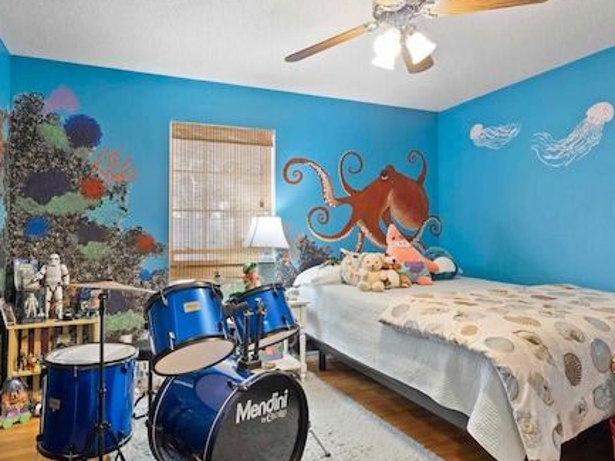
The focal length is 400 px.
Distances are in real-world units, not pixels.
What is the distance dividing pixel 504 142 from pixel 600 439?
2.46 m

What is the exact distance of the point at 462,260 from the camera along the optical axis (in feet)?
14.2

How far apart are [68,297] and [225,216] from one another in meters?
1.38

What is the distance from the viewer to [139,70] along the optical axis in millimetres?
3112

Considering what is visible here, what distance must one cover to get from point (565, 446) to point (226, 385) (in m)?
1.98

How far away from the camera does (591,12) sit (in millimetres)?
2554

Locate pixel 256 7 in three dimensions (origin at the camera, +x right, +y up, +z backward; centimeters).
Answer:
(-30, 128, -231)

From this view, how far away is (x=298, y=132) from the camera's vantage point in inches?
150

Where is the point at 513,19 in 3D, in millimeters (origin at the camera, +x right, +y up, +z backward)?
(1234, 1283, -2594)

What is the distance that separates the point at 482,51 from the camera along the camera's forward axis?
3.05m

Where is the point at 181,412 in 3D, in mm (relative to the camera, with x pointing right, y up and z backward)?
(-515, -736, -1568)

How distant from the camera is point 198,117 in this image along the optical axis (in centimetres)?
337

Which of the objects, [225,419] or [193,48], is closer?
[225,419]

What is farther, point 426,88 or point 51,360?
point 426,88

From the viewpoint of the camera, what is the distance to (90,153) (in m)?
2.96

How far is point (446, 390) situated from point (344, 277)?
4.83 feet

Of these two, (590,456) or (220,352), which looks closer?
(220,352)

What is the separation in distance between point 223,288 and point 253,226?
1.94 feet

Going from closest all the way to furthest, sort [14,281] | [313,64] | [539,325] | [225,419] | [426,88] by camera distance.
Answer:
[225,419] → [539,325] → [14,281] → [313,64] → [426,88]

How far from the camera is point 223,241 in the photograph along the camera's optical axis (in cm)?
346

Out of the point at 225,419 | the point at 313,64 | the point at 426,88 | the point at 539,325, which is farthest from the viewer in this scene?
the point at 426,88

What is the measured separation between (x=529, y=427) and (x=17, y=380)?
278cm

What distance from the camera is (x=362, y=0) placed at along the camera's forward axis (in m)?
2.29
